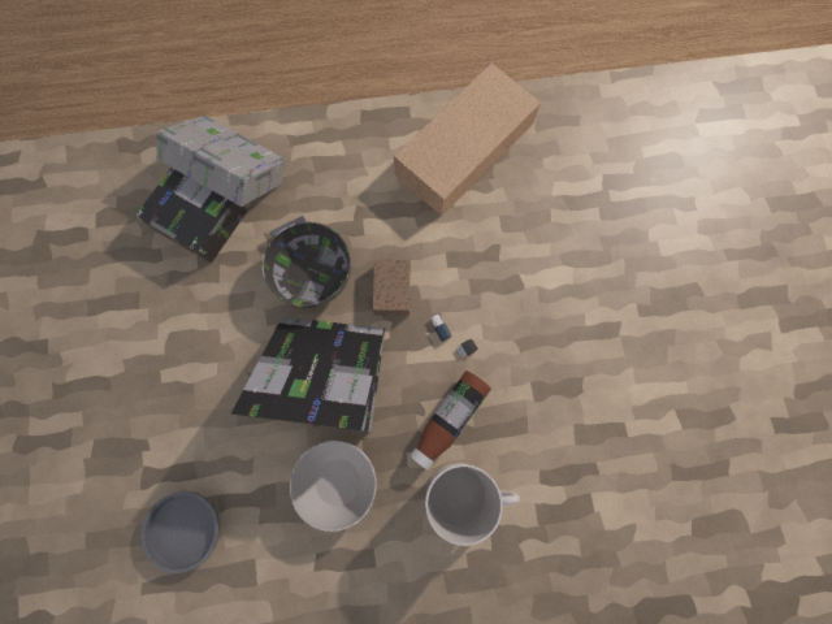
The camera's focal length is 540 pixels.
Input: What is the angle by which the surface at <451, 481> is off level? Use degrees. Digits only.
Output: 0
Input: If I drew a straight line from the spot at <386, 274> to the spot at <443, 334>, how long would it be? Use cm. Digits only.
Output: 11.6
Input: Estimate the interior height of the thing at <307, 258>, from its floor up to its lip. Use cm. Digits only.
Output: 5.1
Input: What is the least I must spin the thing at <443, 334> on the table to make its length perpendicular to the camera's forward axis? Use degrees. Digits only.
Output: 62
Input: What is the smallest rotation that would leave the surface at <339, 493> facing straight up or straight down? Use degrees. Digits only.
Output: 0
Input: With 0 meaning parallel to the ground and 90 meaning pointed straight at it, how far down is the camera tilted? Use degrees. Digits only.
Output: 77
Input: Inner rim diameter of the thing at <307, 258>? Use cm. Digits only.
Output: 11.7
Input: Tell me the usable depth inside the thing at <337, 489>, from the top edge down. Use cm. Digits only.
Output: 4.3
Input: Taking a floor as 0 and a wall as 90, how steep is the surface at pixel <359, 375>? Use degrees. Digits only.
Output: 44
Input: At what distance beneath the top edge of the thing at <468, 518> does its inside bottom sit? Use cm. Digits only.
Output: 10.8
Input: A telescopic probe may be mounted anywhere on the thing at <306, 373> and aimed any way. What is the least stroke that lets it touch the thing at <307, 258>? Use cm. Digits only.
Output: 2.3
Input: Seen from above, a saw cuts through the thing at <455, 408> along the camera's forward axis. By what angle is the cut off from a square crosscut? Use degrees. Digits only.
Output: 53
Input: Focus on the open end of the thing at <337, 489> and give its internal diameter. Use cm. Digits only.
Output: 10.5
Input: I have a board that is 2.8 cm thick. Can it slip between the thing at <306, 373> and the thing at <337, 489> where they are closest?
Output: no
